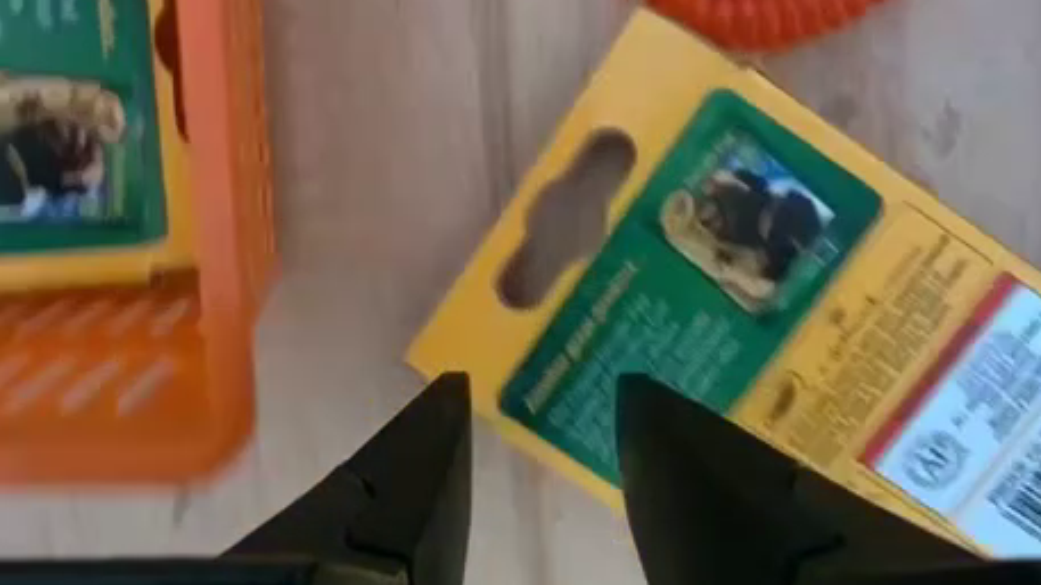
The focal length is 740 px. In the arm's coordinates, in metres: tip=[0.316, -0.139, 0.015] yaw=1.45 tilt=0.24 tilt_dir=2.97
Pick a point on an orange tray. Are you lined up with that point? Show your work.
Orange tray: pixel (83, 385)
Going straight down, the gripper lands at: (531, 379)
Error right in the image ~ -0.055 m
Error up in the image ~ 0.008 m
Image right, in the arm's axes = (cos(yaw), sin(yaw)) = (cos(1.45), sin(1.45)) = (0.121, 0.993)
Image up, in the arm's axes = (-sin(yaw), cos(yaw)) = (-0.993, 0.121)
Move = error right * image right + error up * image up = -0.055 * (0.121, 0.993) + 0.008 * (-0.993, 0.121) = (-0.015, -0.054) m
Target = tip + move = (0.316, -0.139) + (-0.015, -0.054) = (0.301, -0.193) m
Distance to move = sqrt((-0.015)**2 + (-0.054)**2) = 0.056 m
Lined up (within 0.02 m)? 0.056 >= 0.02, so no
